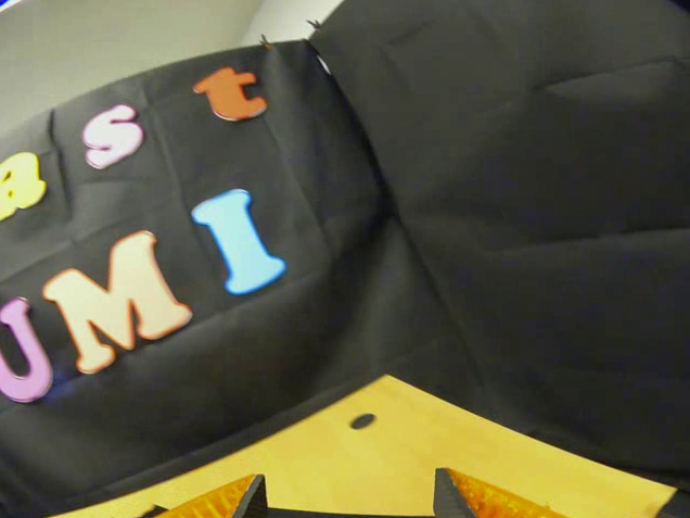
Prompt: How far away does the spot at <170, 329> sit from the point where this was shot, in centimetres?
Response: About 81.9 cm.

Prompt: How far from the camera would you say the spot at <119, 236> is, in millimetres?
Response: Its depth is about 828 mm.

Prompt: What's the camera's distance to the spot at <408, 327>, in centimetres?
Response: The camera is 101.4 cm from the spot at <408, 327>.

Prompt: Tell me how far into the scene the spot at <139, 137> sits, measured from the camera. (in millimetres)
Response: The camera is 904 mm from the spot at <139, 137>.

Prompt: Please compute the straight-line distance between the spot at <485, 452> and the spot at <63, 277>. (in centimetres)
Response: ~105.0 cm

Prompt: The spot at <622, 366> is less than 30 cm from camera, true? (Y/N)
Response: N.

